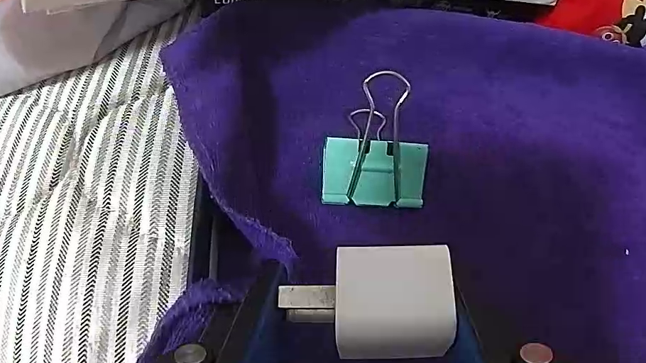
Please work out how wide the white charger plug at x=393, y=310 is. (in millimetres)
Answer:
29 mm
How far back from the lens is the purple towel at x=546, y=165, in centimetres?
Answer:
20.8 cm
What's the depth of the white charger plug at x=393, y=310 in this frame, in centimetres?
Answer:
9.6 cm
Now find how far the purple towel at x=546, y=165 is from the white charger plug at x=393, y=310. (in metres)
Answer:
0.145 m
